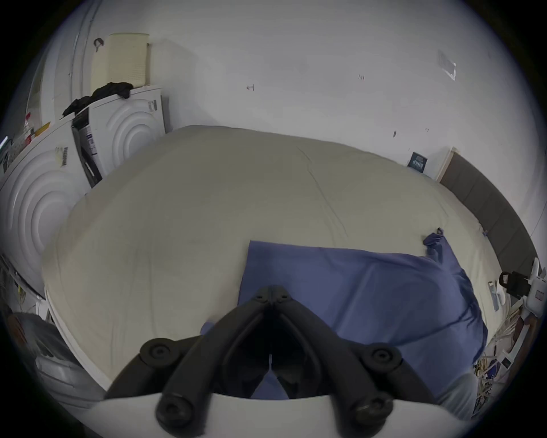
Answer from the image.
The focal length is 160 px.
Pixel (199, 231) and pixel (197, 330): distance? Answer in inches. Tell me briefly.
Around 6.8 inches.
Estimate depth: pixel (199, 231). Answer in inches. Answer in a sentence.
The camera is 11.1 inches from pixel (199, 231).
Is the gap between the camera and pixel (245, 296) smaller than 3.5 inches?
no
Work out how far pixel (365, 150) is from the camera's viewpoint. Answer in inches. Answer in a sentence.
It's roughly 36.3 inches from the lens.
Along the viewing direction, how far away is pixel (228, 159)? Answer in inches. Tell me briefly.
19.9 inches or so.
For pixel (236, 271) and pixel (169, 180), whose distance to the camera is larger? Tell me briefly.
Pixel (169, 180), I'd say.
